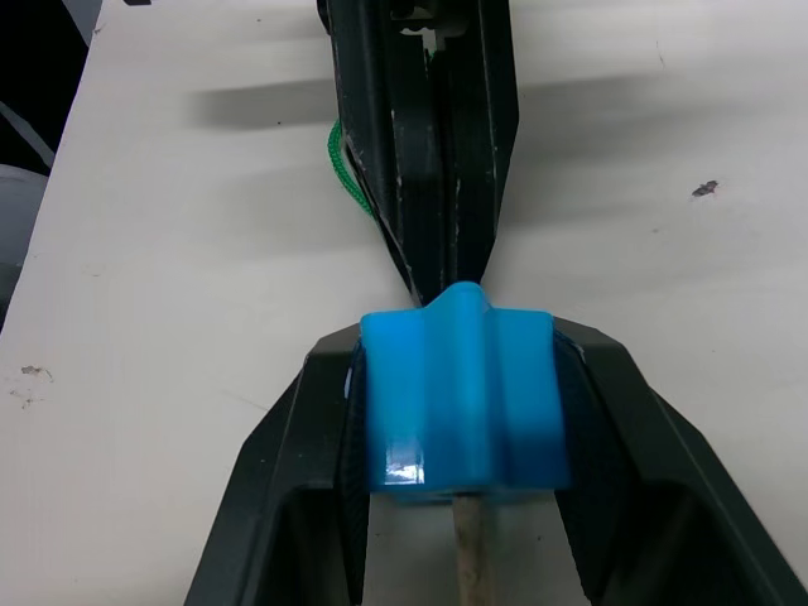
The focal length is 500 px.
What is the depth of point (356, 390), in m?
0.073
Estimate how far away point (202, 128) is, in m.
0.133
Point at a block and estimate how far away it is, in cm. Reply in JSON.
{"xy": [460, 397], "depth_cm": 7.1}
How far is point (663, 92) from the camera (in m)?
0.133
